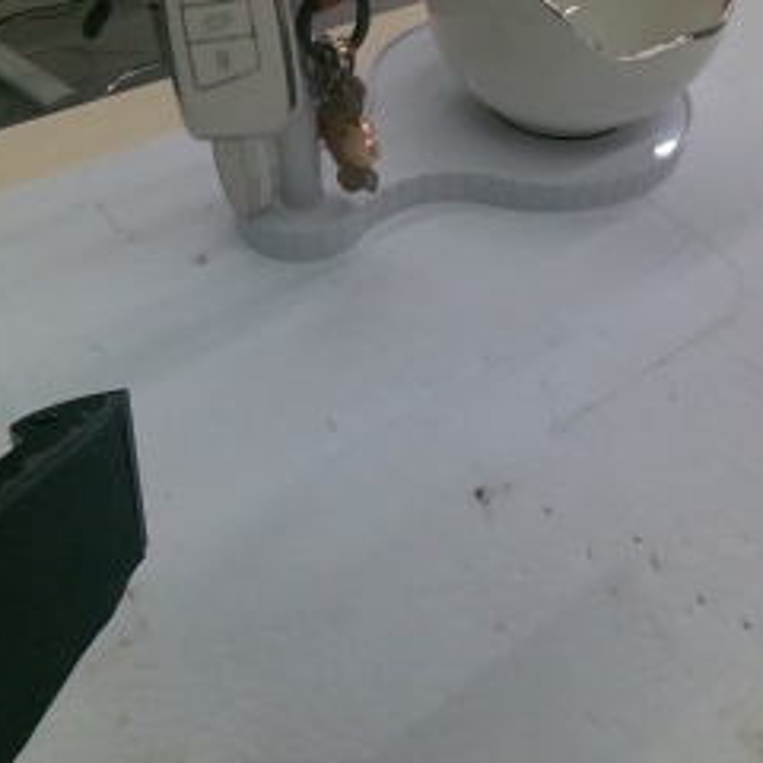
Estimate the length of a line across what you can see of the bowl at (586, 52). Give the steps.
Real span ≈ 10.6 cm
Opposite edges: (453, 68), (701, 68)
Apparent span = 701 - 453 = 248 px
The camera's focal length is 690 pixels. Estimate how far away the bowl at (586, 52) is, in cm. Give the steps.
Depth = focal length × real span / apparent span = 690 × 10.6 / 248 = 29.5 cm
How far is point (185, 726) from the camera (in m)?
0.19
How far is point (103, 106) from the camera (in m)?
0.40
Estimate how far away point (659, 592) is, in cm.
21.3
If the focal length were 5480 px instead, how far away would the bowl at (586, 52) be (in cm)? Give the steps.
Depth = focal length × real span / apparent span = 5480 × 10.6 / 248 = 234.2 cm
